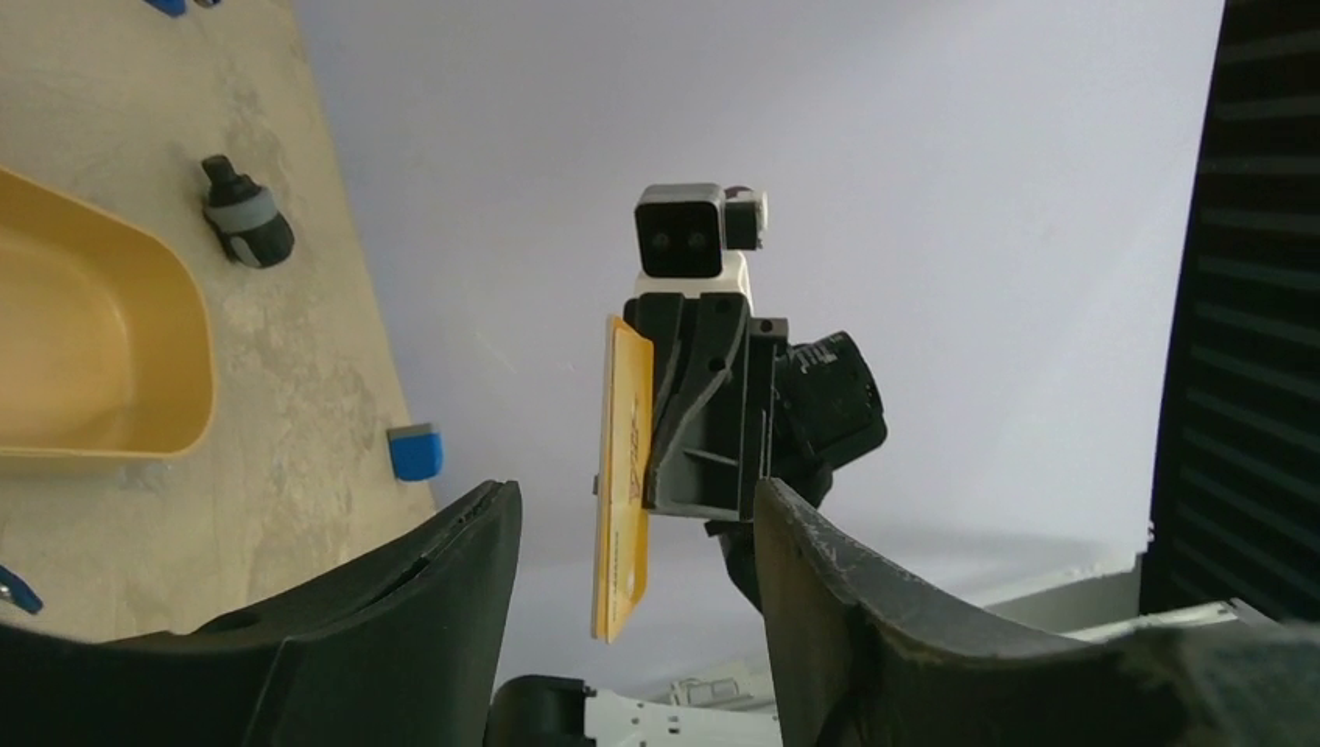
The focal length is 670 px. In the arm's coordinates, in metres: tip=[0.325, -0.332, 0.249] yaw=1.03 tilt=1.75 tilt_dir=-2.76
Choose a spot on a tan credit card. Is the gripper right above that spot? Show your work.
Tan credit card: at (629, 350)
Going straight down, the gripper lands: left of the image
Error right in the image ~ -0.038 m (as if seen from straight overhead; perspective puts the point's pixel right of the landing spot)
Error up in the image ~ 0.050 m
Image right, in the arm's axes = (cos(yaw), sin(yaw)) = (cos(1.03), sin(1.03)) = (0.515, 0.857)
Image up, in the arm's axes = (-sin(yaw), cos(yaw)) = (-0.857, 0.515)
Move = error right * image right + error up * image up = -0.038 * (0.515, 0.857) + 0.050 * (-0.857, 0.515) = (-0.062, -0.007) m
New position = tip + move = (0.325, -0.332) + (-0.062, -0.007) = (0.263, -0.339) m
Length of the move = sqrt((-0.062)**2 + (-0.007)**2) = 0.062 m
Lined up (within 0.02 m)? 0.062 >= 0.02, so no
